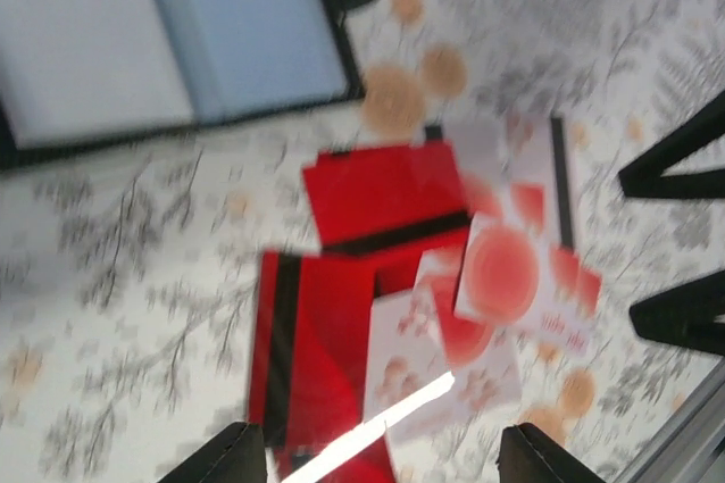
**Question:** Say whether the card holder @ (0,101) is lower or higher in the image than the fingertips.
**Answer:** higher

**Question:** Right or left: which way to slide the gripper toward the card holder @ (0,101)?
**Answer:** left

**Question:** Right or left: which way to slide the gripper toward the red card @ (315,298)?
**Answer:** left

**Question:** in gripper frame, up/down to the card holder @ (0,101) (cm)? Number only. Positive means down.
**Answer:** -5.4

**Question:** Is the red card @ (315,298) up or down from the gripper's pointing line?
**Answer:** down

